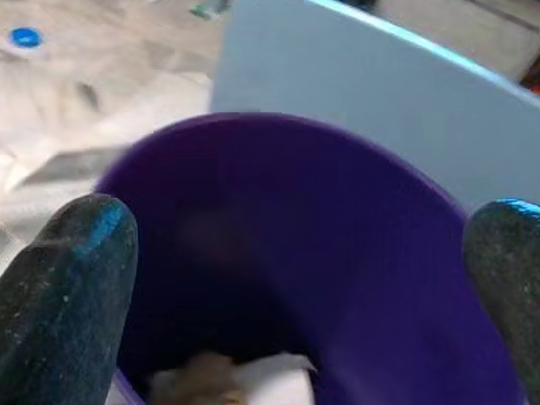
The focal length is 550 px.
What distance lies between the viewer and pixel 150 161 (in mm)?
359

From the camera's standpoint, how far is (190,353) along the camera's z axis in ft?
1.764

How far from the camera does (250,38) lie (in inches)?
20.34

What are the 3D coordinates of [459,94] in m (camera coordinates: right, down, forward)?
(0.166, -0.095, 0.473)

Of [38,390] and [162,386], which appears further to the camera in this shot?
[162,386]

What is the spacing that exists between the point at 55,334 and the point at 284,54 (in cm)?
47.6

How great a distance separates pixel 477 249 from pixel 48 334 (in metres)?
0.075

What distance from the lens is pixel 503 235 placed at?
92 mm

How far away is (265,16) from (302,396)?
0.362 meters

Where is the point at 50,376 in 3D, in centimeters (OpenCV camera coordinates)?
(-2.5, 2.0, 6.3)

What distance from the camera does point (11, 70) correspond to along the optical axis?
1.284 m

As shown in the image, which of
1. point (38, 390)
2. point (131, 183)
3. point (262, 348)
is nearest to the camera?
point (38, 390)

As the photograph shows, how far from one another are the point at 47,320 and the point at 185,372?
47.0cm

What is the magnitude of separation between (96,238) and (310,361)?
0.499m

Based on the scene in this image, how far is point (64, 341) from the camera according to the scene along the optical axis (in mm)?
67

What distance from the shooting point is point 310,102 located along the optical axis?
1.714 ft

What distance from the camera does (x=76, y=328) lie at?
71 mm

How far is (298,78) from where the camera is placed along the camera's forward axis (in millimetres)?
517

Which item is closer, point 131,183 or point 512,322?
point 512,322

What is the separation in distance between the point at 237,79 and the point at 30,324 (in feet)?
1.630

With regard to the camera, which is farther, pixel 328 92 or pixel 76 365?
pixel 328 92

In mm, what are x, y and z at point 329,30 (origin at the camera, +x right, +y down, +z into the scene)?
(54, -157, 487)

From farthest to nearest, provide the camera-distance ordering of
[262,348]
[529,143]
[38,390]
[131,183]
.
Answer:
[262,348], [529,143], [131,183], [38,390]
